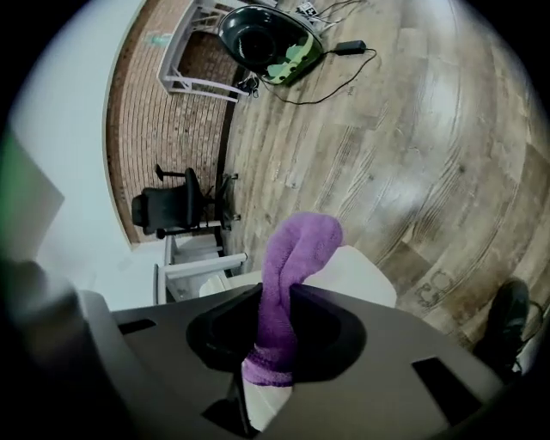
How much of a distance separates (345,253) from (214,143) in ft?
5.524

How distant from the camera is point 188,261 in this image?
1.521m

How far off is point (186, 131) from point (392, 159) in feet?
5.667

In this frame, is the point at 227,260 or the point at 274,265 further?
the point at 227,260

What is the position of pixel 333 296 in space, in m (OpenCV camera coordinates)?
(0.036, 0.049, 0.074)

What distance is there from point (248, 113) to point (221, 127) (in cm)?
58.2

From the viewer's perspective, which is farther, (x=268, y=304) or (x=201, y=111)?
(x=201, y=111)

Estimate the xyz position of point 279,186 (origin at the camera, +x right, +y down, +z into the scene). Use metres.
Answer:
(0.008, -0.170, 0.635)

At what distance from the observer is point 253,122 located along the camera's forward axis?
0.809 meters

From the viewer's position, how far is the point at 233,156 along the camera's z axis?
3.994 ft

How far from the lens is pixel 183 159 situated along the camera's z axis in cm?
122.5

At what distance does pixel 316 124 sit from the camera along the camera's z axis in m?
0.417

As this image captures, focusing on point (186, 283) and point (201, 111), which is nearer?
point (201, 111)

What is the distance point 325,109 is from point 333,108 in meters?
0.034

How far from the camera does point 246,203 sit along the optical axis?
100.5 cm

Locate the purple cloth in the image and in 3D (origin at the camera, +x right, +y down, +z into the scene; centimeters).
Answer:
[288, 284], at (0.8, 5.2, 9.9)

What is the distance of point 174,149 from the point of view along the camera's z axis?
3.660 feet

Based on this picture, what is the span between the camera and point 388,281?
10.69 inches

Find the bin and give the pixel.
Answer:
[357,276]
